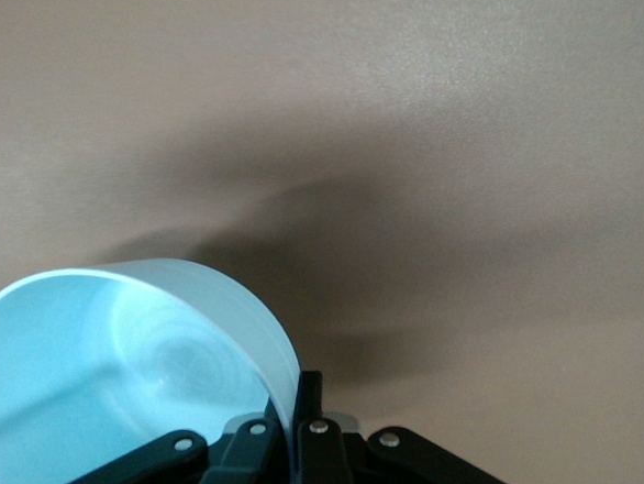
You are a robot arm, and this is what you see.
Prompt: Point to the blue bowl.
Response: 115,370

